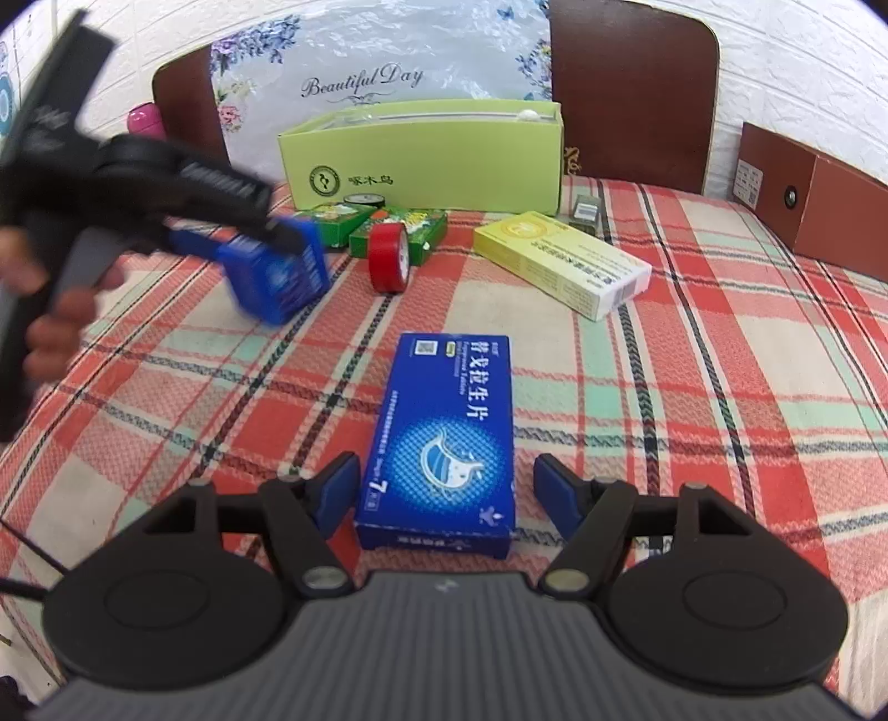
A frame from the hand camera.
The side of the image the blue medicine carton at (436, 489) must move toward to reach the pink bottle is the left.
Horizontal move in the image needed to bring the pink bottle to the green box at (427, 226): right.
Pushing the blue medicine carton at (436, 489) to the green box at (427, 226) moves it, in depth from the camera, farther
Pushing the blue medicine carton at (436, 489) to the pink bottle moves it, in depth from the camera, farther
